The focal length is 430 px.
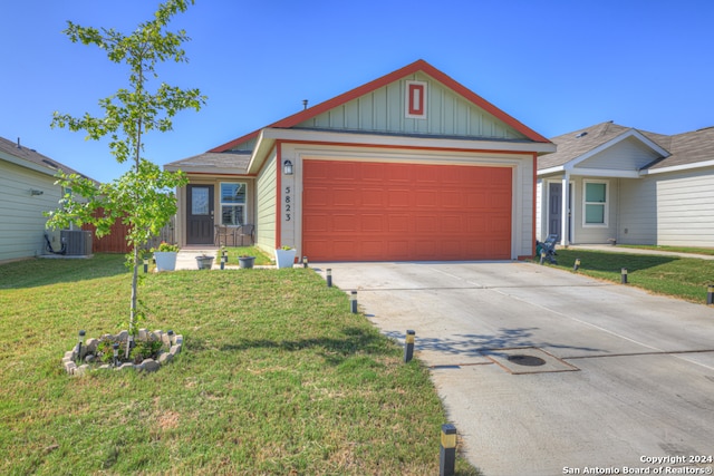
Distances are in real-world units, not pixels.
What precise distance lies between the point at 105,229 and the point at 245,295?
115 inches

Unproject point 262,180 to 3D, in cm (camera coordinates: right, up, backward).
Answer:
(-312, 192, -1409)

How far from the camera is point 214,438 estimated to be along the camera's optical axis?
9.08ft

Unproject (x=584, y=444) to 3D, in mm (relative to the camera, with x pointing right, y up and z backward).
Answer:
(1481, -1346, -2777)

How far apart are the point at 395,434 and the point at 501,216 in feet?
32.5

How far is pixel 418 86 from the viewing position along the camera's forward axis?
36.8 feet

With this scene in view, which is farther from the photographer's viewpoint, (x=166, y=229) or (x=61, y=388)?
(x=166, y=229)

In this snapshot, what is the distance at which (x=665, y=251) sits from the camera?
45.3ft

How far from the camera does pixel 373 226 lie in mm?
11062

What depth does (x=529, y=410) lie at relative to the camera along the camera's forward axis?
3.24m

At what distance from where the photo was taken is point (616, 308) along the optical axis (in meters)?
6.62

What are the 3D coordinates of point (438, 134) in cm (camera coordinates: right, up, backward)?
(219, 277, -1138)

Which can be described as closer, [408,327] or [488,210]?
[408,327]

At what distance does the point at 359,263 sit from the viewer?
35.1 feet

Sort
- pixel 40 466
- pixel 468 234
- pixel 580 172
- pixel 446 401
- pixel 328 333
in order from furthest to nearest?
pixel 580 172
pixel 468 234
pixel 328 333
pixel 446 401
pixel 40 466

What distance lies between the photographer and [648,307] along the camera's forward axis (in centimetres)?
674

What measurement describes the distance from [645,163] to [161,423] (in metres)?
19.3

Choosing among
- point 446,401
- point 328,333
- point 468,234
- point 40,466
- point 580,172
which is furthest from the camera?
point 580,172

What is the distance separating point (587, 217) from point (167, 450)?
18266 millimetres

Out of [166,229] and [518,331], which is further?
[166,229]

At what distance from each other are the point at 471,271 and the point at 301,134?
5171 millimetres

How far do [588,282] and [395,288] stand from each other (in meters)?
4.21

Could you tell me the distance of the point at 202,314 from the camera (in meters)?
5.80
